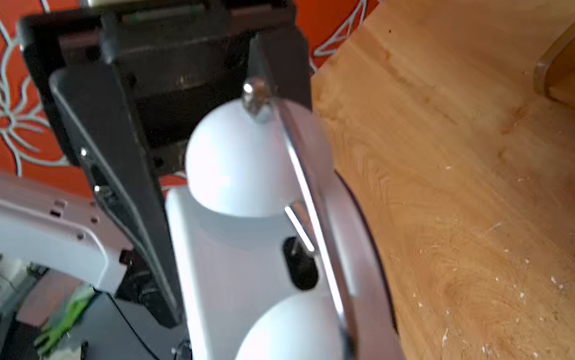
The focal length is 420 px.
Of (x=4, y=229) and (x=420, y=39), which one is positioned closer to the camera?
(x=4, y=229)

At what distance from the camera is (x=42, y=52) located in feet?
0.51

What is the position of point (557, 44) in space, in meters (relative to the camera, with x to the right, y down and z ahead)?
(0.197, -0.091, 0.310)

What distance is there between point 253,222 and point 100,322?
74.1 cm

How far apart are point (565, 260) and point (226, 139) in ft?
0.86

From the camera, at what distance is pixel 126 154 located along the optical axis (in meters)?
0.14

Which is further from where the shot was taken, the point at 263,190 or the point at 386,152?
the point at 386,152

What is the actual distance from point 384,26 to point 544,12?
8.66 inches

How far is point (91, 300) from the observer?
811 millimetres

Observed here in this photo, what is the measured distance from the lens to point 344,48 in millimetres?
623

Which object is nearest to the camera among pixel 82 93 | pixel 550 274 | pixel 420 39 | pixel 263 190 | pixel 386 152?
pixel 263 190

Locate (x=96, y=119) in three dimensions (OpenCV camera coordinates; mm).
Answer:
(-62, -18, 142)

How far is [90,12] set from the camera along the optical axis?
15.9 centimetres

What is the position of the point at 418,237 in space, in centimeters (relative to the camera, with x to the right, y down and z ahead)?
(11.3, 4.7, 35.8)

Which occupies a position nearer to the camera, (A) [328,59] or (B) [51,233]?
(B) [51,233]

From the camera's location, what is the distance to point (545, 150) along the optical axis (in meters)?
0.32

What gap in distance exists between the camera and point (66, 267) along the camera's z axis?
0.36m

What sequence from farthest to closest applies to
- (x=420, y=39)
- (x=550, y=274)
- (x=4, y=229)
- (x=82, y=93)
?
(x=420, y=39) → (x=4, y=229) → (x=550, y=274) → (x=82, y=93)

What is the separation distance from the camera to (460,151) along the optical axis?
37.6 cm

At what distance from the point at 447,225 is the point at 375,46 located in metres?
0.30

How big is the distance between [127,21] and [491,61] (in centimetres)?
35.8

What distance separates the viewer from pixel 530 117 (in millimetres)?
344

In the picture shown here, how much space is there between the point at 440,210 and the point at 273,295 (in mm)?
297
